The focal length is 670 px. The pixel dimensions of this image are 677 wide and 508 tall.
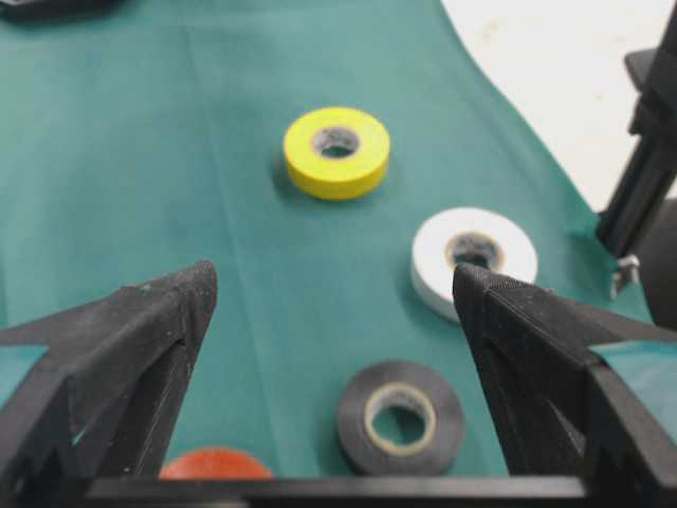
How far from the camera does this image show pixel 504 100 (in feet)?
1.761

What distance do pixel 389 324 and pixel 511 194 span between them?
0.142 m

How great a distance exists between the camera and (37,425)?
8.9 cm

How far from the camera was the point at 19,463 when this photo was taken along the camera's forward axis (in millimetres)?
88

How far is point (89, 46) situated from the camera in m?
0.577

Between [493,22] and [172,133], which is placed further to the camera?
[493,22]

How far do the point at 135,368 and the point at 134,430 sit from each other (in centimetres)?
2.2

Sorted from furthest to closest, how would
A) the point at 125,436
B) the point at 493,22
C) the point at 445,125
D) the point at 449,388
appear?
the point at 493,22
the point at 445,125
the point at 449,388
the point at 125,436

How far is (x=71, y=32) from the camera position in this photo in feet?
1.935

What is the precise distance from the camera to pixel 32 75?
552 millimetres

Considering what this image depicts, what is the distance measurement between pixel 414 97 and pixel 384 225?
0.138 metres

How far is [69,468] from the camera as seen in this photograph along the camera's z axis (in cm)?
9.0

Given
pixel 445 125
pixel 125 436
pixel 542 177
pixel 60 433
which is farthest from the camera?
pixel 445 125

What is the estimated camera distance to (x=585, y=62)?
4.992 ft

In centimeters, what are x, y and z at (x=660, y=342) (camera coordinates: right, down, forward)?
(5.2, 1.5, 10.5)

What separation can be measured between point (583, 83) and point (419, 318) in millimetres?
1248

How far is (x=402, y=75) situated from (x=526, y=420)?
46.3 centimetres

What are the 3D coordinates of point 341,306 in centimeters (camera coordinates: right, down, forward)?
(0.8, 3.6, 41.6)

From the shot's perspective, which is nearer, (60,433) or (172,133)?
(60,433)

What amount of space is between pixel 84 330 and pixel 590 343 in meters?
0.080

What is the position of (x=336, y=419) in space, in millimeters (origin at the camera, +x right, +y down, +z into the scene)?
(4, 94, 370)

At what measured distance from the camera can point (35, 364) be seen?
94 millimetres

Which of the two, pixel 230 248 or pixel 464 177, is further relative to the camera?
pixel 464 177
